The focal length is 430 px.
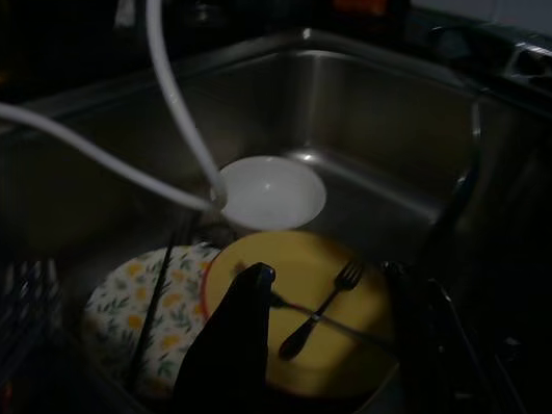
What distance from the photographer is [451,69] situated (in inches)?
20.78

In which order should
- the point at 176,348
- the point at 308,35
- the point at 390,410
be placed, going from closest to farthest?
the point at 390,410
the point at 176,348
the point at 308,35

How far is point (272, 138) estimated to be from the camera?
0.606 m

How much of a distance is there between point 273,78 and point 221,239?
0.739ft

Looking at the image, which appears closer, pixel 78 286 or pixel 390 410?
pixel 390 410

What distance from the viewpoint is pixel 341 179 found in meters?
0.618

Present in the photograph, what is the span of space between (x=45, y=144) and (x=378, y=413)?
0.329m

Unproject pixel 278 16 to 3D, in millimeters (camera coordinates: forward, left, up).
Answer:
(591, -3, 273)

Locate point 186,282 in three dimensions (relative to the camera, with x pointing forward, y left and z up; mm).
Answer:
(451, 94, -80)

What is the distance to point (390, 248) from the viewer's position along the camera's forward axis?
526 millimetres

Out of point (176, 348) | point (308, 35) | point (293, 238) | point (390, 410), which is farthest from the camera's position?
point (308, 35)

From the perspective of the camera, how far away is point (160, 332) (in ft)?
1.317

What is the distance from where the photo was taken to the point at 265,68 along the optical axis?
0.541m

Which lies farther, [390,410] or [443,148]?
[443,148]

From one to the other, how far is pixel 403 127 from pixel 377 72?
83mm

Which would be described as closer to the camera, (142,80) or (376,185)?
(142,80)

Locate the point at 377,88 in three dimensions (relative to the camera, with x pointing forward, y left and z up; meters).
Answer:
(0.566, -0.141, 0.162)

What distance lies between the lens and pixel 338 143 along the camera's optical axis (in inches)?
24.62

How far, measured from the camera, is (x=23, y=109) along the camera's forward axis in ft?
1.146

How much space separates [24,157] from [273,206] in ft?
0.929

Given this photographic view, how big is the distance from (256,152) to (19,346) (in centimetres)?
44.7

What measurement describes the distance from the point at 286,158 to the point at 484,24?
40.4 centimetres

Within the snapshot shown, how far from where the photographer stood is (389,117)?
0.571 metres
